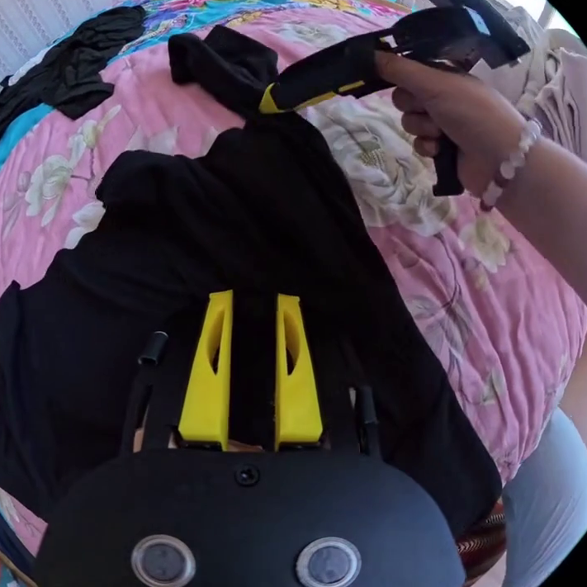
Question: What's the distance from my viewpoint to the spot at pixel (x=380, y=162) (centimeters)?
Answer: 22.0 cm

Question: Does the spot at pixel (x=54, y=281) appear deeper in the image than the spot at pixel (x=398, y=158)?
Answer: nope

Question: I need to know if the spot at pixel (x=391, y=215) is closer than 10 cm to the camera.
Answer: nope

